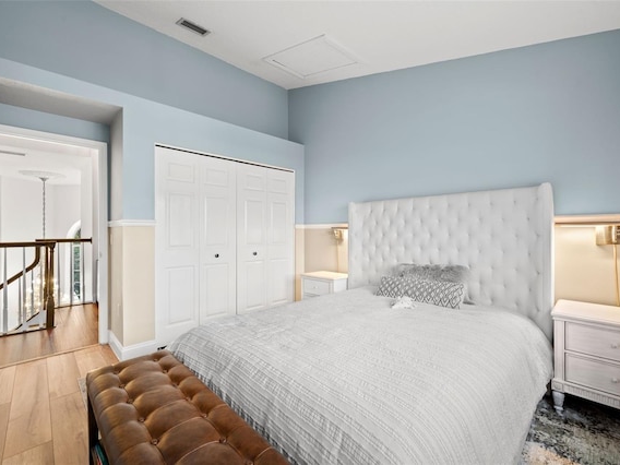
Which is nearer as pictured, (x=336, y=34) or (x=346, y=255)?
(x=336, y=34)

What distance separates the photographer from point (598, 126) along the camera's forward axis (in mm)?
2433

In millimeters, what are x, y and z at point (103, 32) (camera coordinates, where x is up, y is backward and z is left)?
(1914, -3006, 1979)

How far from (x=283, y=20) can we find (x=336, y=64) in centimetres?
88

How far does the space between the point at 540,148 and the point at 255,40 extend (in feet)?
9.33

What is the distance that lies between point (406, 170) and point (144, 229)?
268cm

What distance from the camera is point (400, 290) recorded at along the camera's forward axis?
2.76 m

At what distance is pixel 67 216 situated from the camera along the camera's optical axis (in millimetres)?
8387

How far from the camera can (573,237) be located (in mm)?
2513

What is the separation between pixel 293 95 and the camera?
4.55 metres

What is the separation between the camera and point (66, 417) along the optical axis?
2.03m

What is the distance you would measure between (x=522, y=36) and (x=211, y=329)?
3.29 m

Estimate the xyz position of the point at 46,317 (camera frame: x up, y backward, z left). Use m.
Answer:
(-1.04, -3.84, 3.23)

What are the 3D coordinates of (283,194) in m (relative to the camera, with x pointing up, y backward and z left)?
(0.49, -4.17, 0.35)

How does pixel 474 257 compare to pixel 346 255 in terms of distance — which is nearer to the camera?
pixel 474 257

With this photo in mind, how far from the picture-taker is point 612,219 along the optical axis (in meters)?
2.34

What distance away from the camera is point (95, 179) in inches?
180

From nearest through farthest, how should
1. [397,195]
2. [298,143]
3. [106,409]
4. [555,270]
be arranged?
1. [106,409]
2. [555,270]
3. [397,195]
4. [298,143]

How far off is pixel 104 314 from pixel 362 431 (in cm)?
328

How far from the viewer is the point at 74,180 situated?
25.4ft

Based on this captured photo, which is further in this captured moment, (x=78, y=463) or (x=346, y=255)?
(x=346, y=255)

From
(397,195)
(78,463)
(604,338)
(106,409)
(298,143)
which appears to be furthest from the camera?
(298,143)

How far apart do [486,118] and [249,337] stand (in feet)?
9.03
